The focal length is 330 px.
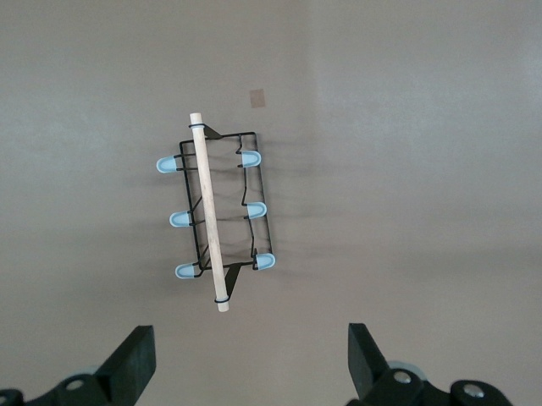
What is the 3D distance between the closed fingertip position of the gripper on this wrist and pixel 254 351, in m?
0.499

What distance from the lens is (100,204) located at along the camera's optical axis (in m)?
0.579

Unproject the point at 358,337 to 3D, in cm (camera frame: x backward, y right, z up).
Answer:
(-13.5, 3.5, -5.4)

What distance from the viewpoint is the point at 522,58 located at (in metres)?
0.551

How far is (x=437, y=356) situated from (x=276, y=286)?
0.337m

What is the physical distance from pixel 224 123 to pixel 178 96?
90mm

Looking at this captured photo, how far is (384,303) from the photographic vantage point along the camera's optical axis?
1.985 ft

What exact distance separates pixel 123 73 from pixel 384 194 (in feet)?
1.621

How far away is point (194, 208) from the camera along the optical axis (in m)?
0.567

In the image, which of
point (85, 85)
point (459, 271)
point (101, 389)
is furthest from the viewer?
point (459, 271)

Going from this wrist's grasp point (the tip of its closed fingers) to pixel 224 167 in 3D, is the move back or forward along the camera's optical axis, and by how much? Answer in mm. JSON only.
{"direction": "forward", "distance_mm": 408}

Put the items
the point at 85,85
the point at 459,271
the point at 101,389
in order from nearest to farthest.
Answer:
the point at 101,389
the point at 85,85
the point at 459,271

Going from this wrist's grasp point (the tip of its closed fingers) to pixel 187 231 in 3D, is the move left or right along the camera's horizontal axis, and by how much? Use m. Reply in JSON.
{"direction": "left", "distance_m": 0.143}

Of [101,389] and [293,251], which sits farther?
[293,251]

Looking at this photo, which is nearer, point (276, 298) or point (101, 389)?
point (101, 389)

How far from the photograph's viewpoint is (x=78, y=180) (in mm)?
574

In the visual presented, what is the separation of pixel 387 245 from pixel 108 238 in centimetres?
50.2

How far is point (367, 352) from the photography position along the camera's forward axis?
122mm

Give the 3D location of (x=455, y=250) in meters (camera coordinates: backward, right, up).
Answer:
(-0.593, 0.330, -0.080)

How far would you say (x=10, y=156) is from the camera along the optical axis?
22.34 inches

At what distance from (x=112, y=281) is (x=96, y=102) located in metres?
0.317

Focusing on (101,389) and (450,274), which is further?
(450,274)

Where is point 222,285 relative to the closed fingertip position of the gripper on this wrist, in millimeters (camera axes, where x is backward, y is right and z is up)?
(-251, -55, -38)

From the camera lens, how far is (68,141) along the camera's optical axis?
56.5cm

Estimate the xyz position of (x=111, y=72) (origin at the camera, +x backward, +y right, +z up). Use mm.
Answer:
(-550, -274, 227)

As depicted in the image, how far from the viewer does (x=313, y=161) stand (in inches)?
22.50
